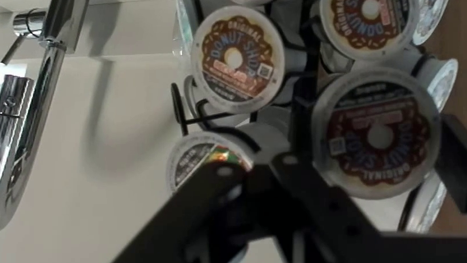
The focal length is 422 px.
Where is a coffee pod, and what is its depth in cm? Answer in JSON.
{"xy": [376, 114], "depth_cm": 15.7}
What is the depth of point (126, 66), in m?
0.729
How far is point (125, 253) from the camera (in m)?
0.086
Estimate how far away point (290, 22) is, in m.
0.193
